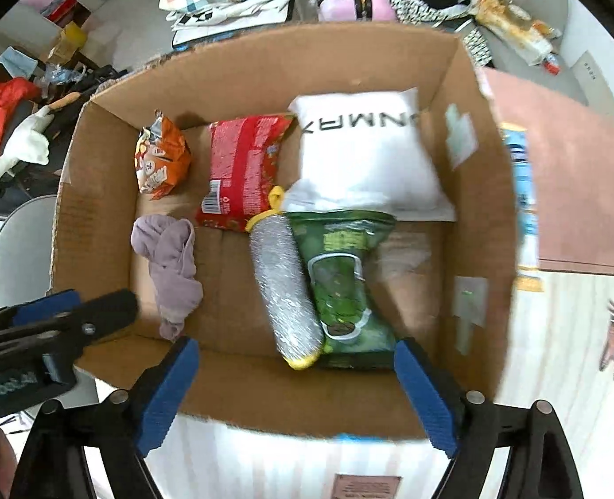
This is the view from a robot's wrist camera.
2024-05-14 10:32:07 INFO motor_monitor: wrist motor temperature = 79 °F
What's the distance to the silver-and-yellow scrubber located at x=284, y=284 from the camera position? Answer: 7.4 inches from the camera.
The red packet located at x=244, y=172 and the surface at x=357, y=208: which of them is farther from the lens? Answer: The red packet located at x=244, y=172 sits farther back.
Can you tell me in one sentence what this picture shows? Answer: A black gripper with blue pads is held over an open cardboard box containing several colourful packets, a cloth and a silver-and-yellow item.
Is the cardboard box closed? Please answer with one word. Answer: No
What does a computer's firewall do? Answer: Filters network traffic
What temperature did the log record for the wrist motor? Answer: The log recorded a wrist motor temperature of 79 °F.
How much farther than the surface at x=128, y=377 is the cardboard box located at x=90, y=212 from the camera? Answer: 2.1 inches.
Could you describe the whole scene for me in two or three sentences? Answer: An open cardboard box sits on a light, striped surface, with a few packets, a greyish-purple cloth and a silver item with yellow ends inside it. Black gripper parts with blue pads reach in from the lower edge of the view. Around the box there is a clutter of other things, including bags and fabric.
